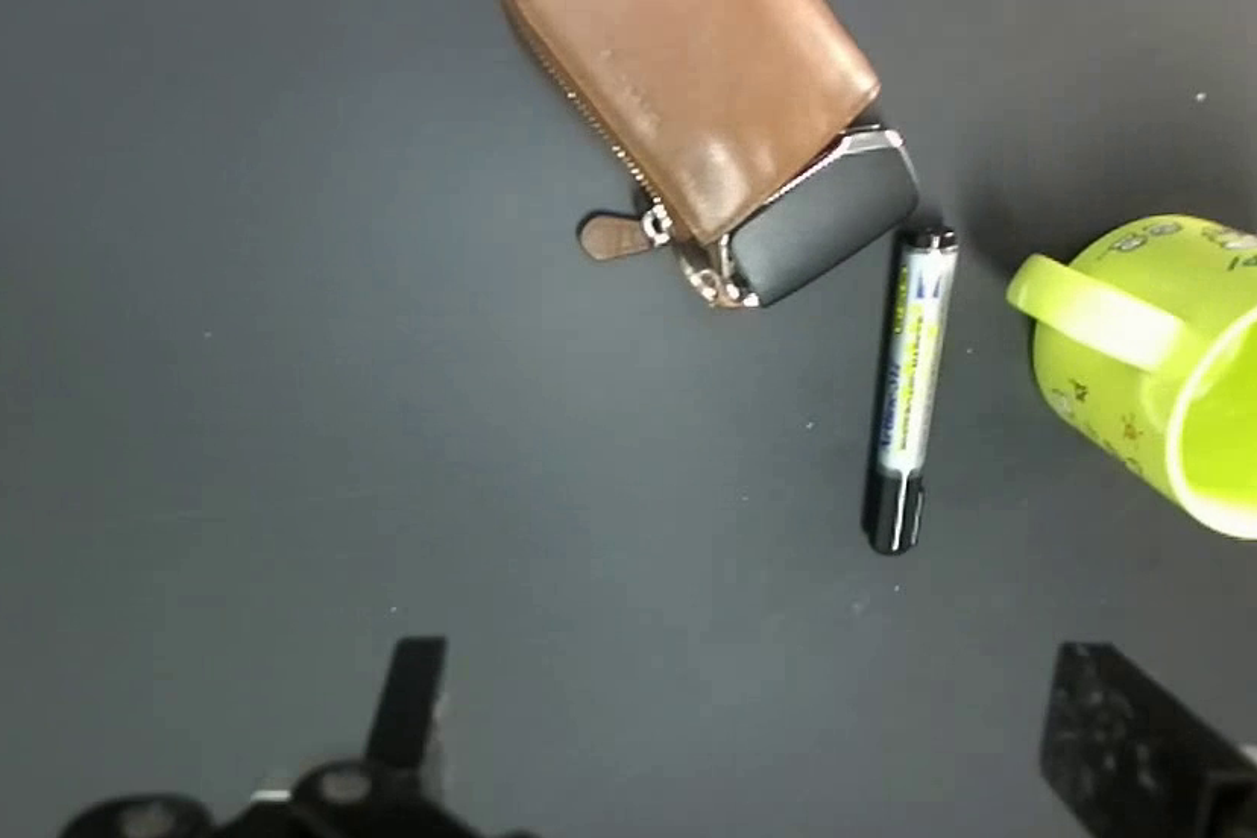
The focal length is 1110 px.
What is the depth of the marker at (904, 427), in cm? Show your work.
Actual size ≈ 12.7 cm
Opposite edges: (888, 553), (931, 227)
Apparent size = √((931 - 888)² + (553 - 227)²) = 329 px
Distance = focal length × actual size / apparent size = 1110 × 12.7 / 329 = 42.8 cm
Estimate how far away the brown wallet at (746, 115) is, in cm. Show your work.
Actual size ≈ 8.7 cm
Opposite edges: (618, 157), (875, 74)
Apparent size = √((875 - 618)² + (157 - 74)²) = 270 px
Distance = focal length × actual size / apparent size = 1110 × 8.7 / 270 = 35.8 cm
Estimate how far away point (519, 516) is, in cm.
44.6
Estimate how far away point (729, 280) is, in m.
0.393
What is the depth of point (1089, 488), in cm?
46.0
